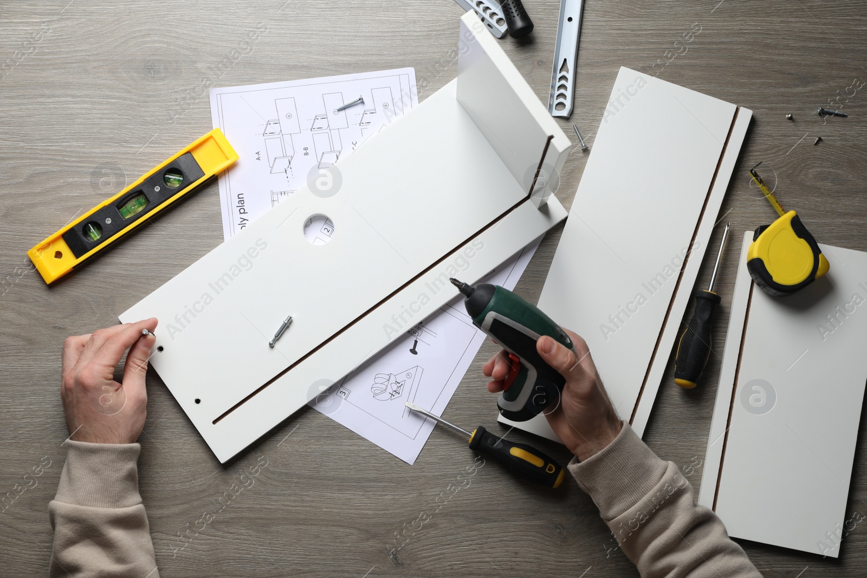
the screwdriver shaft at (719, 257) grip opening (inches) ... 0.2
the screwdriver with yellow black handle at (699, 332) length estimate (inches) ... 6.7
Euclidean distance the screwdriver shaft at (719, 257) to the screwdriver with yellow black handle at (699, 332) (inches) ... 3.3
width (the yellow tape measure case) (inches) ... 3.0
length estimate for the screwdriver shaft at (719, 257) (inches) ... 2.9
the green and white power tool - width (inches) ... 2.0
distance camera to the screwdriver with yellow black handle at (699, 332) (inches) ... 26.2
